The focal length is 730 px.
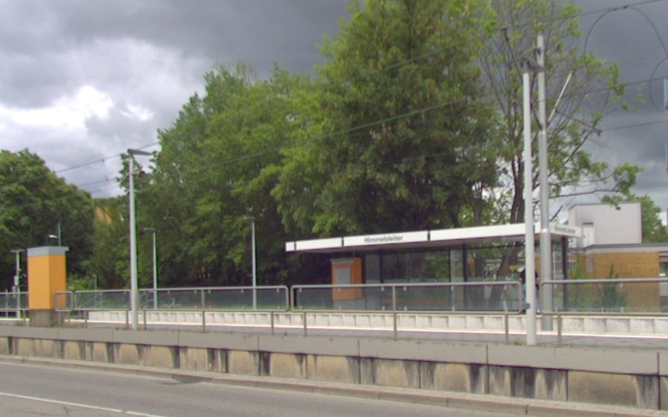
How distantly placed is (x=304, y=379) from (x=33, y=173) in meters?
60.1

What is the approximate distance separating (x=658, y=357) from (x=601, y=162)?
1379 inches

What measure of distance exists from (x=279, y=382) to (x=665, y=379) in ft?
20.4

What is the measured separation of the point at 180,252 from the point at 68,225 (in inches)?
694

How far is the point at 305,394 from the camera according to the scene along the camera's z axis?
37.4 ft

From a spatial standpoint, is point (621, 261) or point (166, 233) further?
point (166, 233)

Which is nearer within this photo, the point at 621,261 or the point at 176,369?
the point at 176,369

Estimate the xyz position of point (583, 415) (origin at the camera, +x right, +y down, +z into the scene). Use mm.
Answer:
(3135, 2519, 8933)

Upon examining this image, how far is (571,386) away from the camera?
31.4ft

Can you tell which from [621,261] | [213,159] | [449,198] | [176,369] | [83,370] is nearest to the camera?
[176,369]

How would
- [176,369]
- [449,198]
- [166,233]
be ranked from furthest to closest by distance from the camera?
[166,233], [449,198], [176,369]

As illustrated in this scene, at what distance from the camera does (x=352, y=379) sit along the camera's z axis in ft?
39.6

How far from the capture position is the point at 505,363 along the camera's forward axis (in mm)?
10292

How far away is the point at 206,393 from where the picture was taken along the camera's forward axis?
11.7 metres

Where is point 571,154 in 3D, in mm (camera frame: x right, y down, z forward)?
(13869, -3032, 43122)

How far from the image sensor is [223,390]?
12212 millimetres

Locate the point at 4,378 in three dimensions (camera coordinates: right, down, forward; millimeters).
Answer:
(-6646, 3329, 14665)

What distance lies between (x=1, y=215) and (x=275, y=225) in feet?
105

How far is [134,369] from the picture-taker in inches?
596

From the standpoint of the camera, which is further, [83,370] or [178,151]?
[178,151]

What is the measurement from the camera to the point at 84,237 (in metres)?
66.4

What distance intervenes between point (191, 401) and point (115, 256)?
4671 centimetres

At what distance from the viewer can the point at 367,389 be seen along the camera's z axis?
36.9ft
